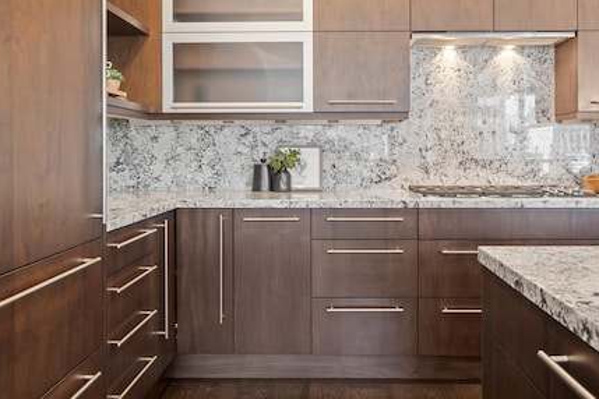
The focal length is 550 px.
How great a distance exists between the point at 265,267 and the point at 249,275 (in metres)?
0.09

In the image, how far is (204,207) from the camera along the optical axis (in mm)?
2643

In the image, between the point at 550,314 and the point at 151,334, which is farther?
the point at 151,334

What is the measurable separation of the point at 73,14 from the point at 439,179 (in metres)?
2.28

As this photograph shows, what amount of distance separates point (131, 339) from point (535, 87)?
2.55 metres

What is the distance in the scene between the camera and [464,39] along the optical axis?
289cm

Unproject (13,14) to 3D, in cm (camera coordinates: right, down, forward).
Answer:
(-61, -40, 117)

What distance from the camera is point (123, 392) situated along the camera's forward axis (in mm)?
2000

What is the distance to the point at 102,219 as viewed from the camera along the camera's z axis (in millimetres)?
1671

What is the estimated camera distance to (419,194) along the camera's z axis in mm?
2763

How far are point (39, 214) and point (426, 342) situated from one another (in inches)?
75.5

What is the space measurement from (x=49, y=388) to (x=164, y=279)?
1.17 meters

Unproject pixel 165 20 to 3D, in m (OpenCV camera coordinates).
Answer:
(-0.70, -0.95, 2.84)

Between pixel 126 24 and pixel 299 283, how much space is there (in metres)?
1.51

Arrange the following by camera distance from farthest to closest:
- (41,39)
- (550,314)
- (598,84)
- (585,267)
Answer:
1. (598,84)
2. (41,39)
3. (585,267)
4. (550,314)

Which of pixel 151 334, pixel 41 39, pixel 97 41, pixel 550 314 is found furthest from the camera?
pixel 151 334

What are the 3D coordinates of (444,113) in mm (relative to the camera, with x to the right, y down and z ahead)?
(858, -508, 3156)

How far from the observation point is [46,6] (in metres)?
1.32

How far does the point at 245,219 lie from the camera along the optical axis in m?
2.65

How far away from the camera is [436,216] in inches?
102

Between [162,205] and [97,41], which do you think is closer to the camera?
[97,41]

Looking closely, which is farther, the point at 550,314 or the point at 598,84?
the point at 598,84

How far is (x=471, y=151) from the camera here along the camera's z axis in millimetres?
3168
